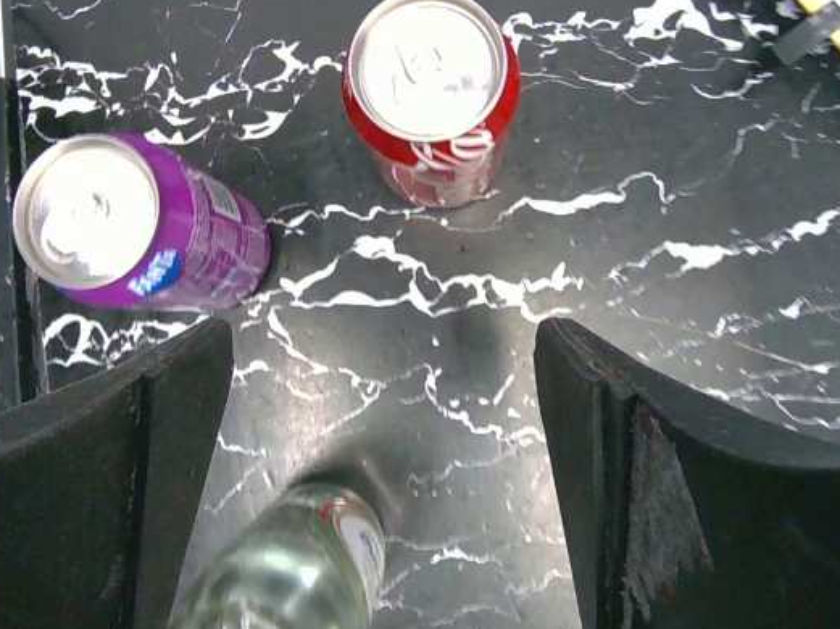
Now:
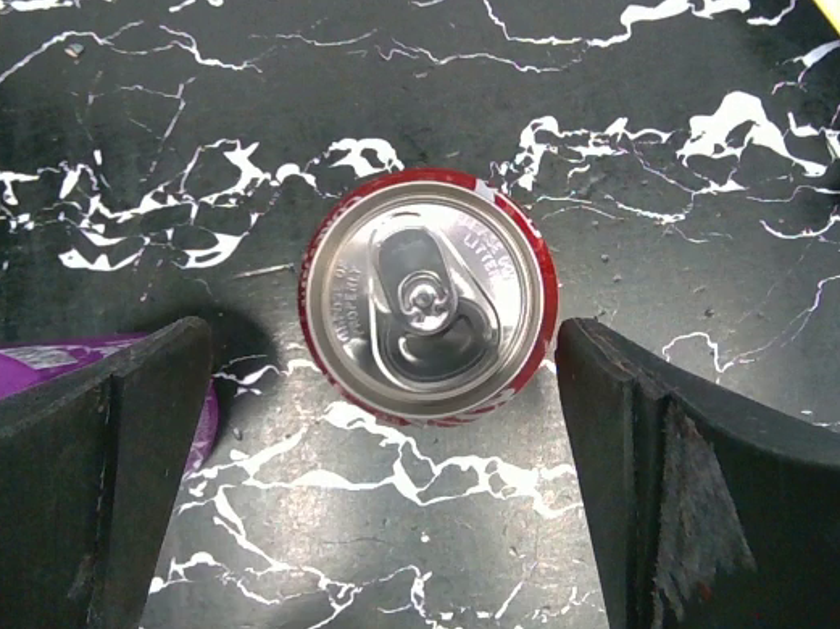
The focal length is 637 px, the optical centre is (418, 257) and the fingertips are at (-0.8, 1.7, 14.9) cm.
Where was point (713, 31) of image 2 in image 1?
out of view
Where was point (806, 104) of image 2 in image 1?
out of view
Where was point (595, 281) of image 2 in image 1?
[564, 136]
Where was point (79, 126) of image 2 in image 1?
[159, 35]
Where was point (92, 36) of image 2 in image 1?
out of view
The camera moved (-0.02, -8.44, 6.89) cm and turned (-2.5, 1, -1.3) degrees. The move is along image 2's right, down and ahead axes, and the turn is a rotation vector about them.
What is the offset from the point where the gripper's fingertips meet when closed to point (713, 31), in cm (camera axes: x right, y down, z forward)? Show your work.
In image 1: out of view, so can't triangulate
Depth ≈ 25.8 cm
Right of the camera ≈ 12.1 cm
Down from the camera ≈ -9.3 cm
From the fingertips = (right, down, depth) − fingertips = (12.1, -9.3, 25.8) − (-0.8, 1.7, 14.9) = (12.9, -11.0, 10.9) cm
Would closing now pinch that exact spot? no
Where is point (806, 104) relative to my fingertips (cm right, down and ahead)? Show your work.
In image 1: out of view, so can't triangulate
Depth ≈ 25.4 cm
Right of the camera ≈ 15.7 cm
Down from the camera ≈ -6.2 cm
From the fingertips = (right, down, depth) − fingertips = (15.7, -6.2, 25.4) − (-0.8, 1.7, 14.9) = (16.5, -7.9, 10.5) cm
Would closing now pinch that exact spot? no
